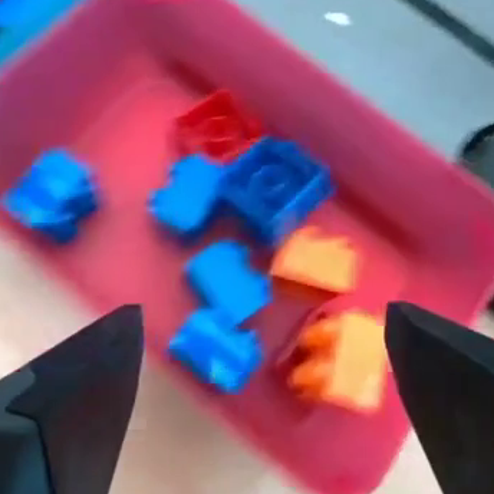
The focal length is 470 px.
Aiming the tool tip at the red bin at (431, 197) without moving forward requires 7.5 cm right and 0.7 cm up.
Along where the gripper points, the separation between its tips and the red bin at (431, 197) is 8.6 cm.
